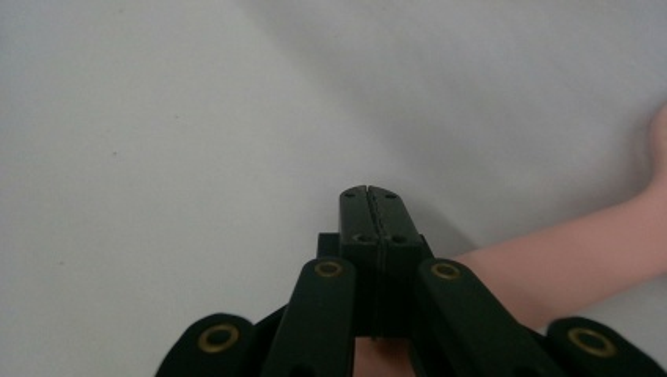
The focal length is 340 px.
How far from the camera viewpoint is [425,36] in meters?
0.138

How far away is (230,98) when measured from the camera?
14.3 cm

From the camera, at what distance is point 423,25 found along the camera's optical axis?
0.457 ft

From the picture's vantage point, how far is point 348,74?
138 mm

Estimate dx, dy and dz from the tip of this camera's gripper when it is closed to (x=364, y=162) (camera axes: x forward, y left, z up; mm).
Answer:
(16, -3, 16)

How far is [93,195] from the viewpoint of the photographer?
0.140 m

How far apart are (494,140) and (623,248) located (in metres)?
0.052

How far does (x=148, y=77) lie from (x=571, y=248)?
0.555 feet

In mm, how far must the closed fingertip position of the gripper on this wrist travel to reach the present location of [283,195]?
32

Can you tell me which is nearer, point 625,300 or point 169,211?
point 625,300

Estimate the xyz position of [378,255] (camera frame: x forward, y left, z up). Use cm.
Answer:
(7.4, -1.0, -1.5)

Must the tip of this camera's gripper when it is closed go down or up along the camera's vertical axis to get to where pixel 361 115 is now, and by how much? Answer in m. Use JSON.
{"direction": "up", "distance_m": 0.035}

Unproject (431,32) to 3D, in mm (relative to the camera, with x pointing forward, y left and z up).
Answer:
(138, -40, 63)

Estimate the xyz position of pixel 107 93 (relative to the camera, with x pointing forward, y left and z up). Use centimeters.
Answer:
(15.2, 10.1, 4.2)

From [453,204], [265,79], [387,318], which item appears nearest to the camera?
[387,318]

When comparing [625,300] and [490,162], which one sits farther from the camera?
[490,162]

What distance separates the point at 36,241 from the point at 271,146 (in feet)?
0.340

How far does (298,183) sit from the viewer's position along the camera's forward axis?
129mm

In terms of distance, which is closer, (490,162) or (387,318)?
(387,318)

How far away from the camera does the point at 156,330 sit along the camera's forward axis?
0.403 ft

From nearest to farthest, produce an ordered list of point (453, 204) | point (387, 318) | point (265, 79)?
1. point (387, 318)
2. point (453, 204)
3. point (265, 79)

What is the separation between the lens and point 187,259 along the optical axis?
0.128 m

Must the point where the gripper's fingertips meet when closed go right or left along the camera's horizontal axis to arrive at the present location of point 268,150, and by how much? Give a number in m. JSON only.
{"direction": "left", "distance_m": 0.034}

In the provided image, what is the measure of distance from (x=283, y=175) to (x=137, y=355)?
0.273 feet

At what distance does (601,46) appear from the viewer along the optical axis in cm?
12.7

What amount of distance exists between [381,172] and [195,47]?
0.329 ft

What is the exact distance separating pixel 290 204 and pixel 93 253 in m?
0.081
